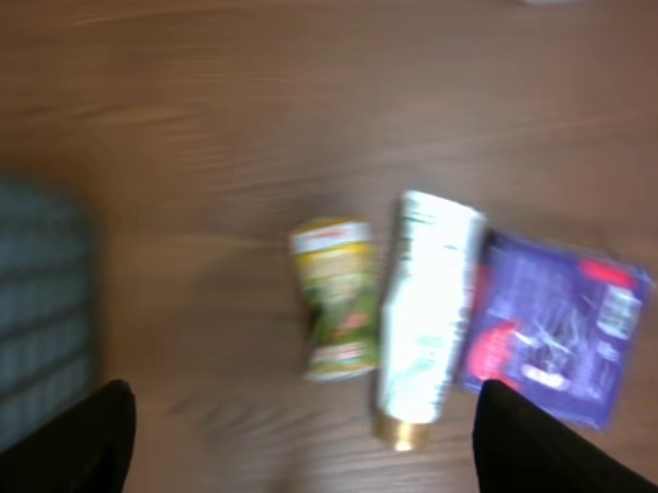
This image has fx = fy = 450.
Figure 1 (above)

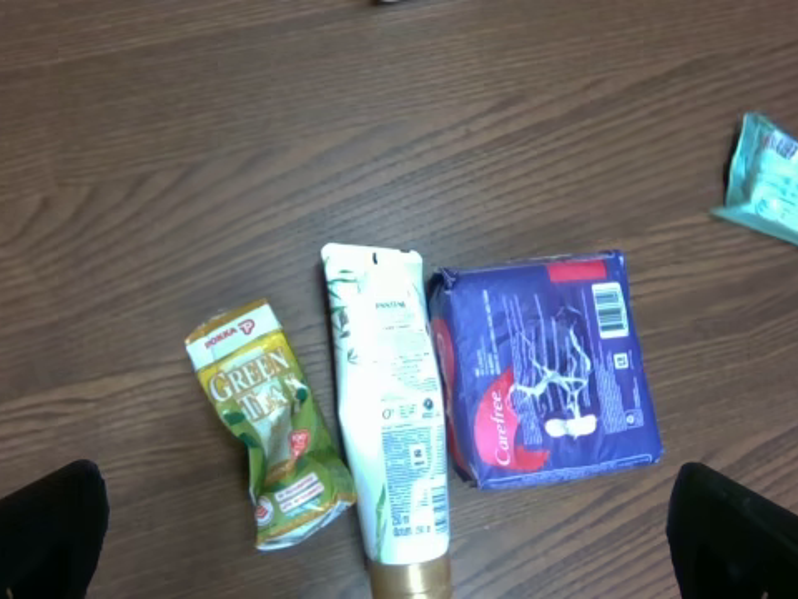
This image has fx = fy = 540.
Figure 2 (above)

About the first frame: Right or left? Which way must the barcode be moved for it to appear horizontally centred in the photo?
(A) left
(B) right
(A) left
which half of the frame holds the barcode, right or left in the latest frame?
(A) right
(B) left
(A) right
